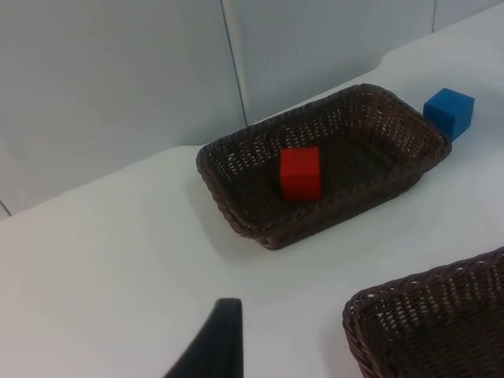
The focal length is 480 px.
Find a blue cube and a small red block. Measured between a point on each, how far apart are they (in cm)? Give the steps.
Blue cube: pixel (449, 109), depth ≈ 67.0 cm
Small red block: pixel (300, 163), depth ≈ 60.9 cm
Gap across the image ≈ 22.4 cm
Depth gap = 67.0 − 60.9 = 6.1 cm
Total distance = √(gap across the image² + depth gap²) = √(22.4² + 6.1²) = 23.2 cm
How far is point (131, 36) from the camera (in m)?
0.652
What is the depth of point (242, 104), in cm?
80.7
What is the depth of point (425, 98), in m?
0.776
